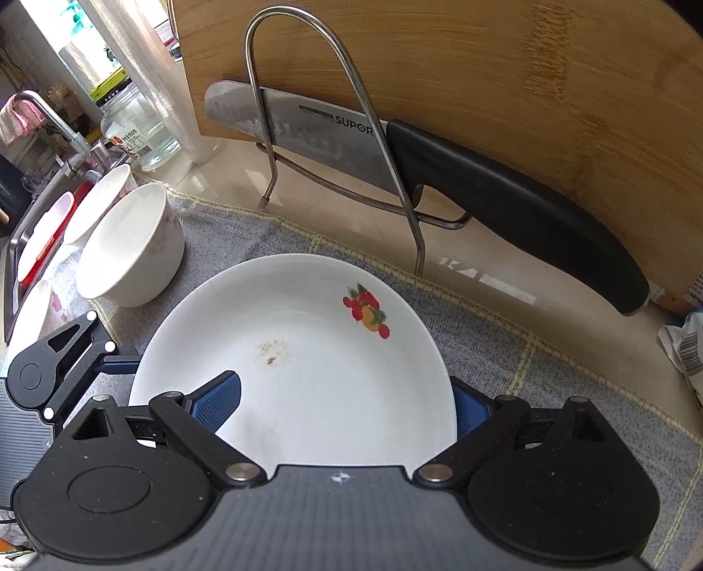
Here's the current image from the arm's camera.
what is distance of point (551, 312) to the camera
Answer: 15.2 centimeters, roughly.
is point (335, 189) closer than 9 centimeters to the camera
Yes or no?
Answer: no
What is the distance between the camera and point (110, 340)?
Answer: The depth is 17.0 centimeters.
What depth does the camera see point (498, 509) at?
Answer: Around 4.3 centimeters.
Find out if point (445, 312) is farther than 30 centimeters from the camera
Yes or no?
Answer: no
